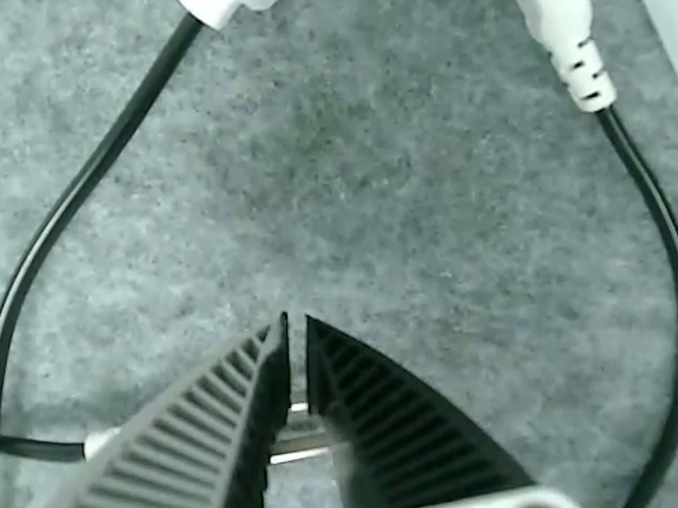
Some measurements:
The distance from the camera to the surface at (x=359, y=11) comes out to eleven centimetres.
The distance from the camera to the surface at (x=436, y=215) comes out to twelve centimetres.
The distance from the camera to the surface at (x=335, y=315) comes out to thirteen centimetres.
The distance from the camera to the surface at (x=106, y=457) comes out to nine centimetres.
